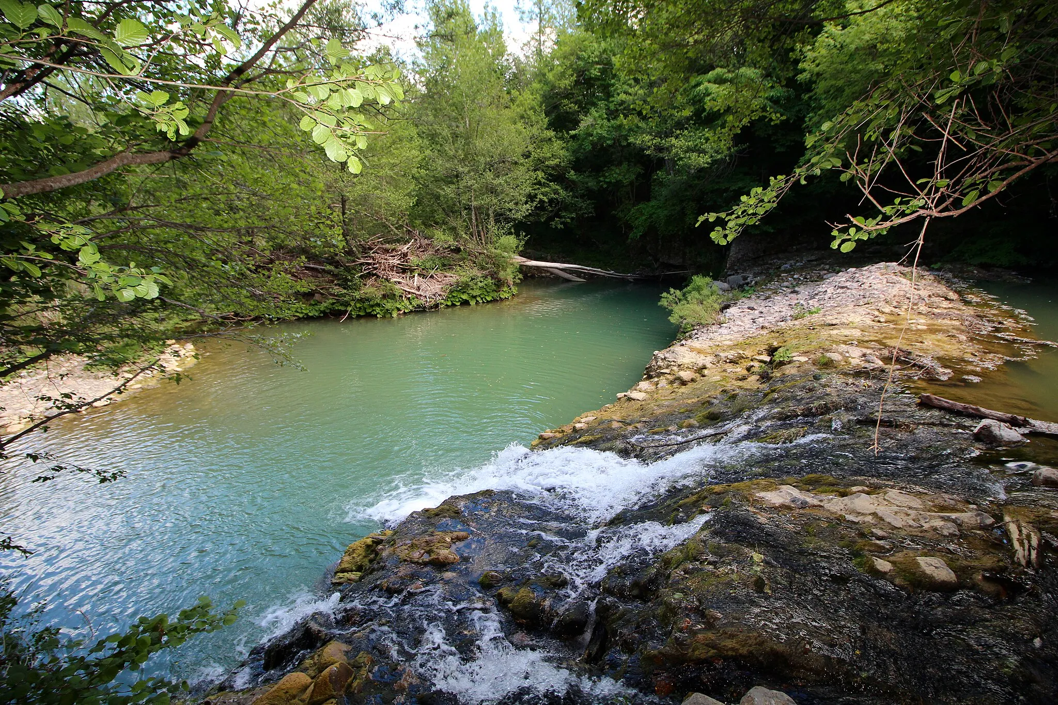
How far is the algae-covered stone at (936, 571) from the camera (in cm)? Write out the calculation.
Endpoints: (915, 557), (956, 587)
Real size ~ 29.6 cm
Size in pixels = sqrt((956 - 915)**2 + (587 - 557)**2) = 51 px
Focal length ~ 480 px
Distance from the camera = focal length * real size / size in pixels = 480 * 29.6 / 51 = 278.6 cm
